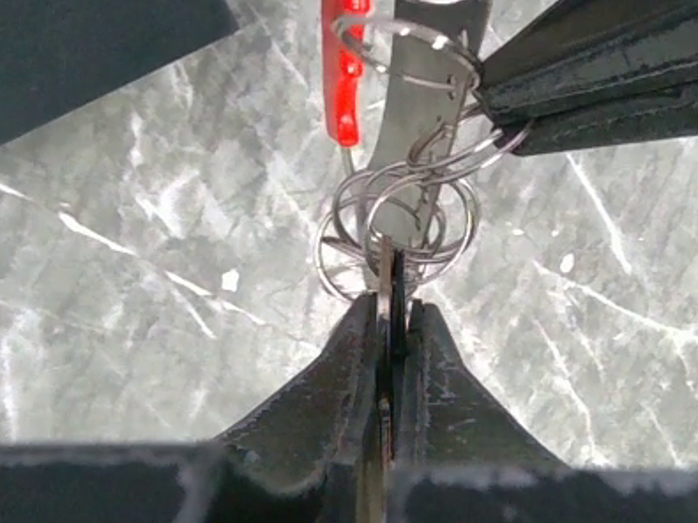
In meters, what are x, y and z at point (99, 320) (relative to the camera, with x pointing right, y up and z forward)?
(-0.089, -0.021, 0.288)

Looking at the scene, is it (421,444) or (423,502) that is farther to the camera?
(421,444)

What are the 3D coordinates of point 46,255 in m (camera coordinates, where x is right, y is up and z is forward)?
(-0.104, 0.002, 0.279)

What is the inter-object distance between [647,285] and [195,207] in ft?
0.66

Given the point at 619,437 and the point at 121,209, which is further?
the point at 619,437

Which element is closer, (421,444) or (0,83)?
(421,444)

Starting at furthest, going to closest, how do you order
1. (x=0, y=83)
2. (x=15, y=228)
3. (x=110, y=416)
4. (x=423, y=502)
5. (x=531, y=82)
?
(x=110, y=416) → (x=15, y=228) → (x=0, y=83) → (x=531, y=82) → (x=423, y=502)

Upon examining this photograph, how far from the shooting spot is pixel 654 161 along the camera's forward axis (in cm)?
32.4

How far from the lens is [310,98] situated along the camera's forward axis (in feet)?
0.94

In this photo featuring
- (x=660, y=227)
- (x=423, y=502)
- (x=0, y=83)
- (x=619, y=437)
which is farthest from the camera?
(x=619, y=437)

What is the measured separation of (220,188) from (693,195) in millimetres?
209

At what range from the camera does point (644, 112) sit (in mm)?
101

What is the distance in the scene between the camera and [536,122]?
0.368 ft

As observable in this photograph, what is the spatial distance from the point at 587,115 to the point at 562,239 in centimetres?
22.5

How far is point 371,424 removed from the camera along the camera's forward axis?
0.09 m

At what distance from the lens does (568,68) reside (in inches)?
4.03

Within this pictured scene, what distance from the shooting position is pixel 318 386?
0.10m

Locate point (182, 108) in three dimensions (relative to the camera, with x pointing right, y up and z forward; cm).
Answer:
(-5.8, 5.5, 27.7)

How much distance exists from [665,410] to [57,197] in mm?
282

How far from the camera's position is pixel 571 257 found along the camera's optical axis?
32.5cm

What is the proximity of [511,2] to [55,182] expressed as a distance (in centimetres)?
18.2

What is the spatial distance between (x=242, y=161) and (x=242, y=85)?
0.03m

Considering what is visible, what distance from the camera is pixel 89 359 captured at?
29.1 centimetres
